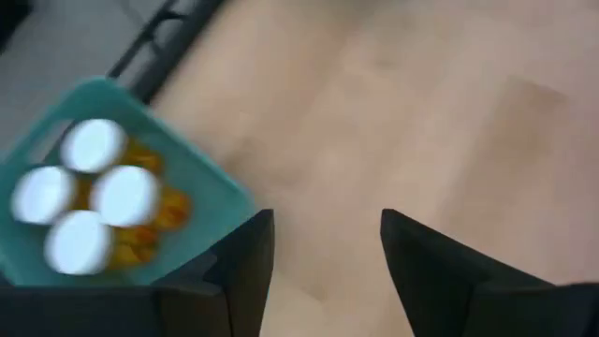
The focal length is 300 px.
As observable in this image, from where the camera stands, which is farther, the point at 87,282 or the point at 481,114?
the point at 481,114

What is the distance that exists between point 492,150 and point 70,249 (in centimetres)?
32.7

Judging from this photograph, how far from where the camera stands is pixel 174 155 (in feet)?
0.967

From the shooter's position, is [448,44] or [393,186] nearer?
[393,186]

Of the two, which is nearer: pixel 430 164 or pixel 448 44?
pixel 430 164

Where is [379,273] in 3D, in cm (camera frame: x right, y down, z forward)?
(6.0, 8.0, 23.5)

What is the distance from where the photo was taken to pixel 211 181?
0.922 ft

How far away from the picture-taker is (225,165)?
285 mm

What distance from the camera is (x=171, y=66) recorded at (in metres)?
0.318

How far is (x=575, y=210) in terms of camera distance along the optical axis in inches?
8.80

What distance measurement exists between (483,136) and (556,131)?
5.5cm

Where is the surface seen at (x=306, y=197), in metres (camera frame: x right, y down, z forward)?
(0.004, 0.023, 0.262)

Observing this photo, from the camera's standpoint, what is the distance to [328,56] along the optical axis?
0.300 m

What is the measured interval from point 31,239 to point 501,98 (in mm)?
394

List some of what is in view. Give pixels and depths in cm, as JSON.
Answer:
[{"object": "teal bin", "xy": [192, 202], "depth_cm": 27.9}]

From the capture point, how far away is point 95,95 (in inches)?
9.74

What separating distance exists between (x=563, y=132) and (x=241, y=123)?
276mm

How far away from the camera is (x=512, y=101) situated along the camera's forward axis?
0.836ft
